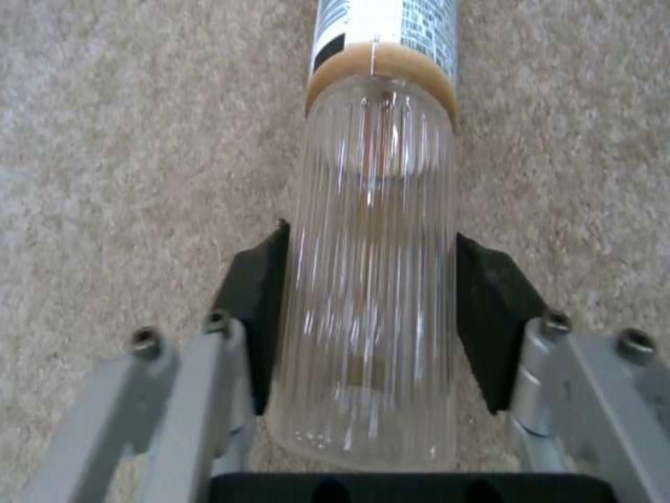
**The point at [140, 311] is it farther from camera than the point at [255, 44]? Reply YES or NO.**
NO

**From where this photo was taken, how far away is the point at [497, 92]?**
about 15.1 cm

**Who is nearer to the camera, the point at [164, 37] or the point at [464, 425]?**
the point at [464, 425]

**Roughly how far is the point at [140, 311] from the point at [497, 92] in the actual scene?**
about 16.5 cm

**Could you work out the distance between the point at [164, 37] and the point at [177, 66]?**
about 1.5 cm

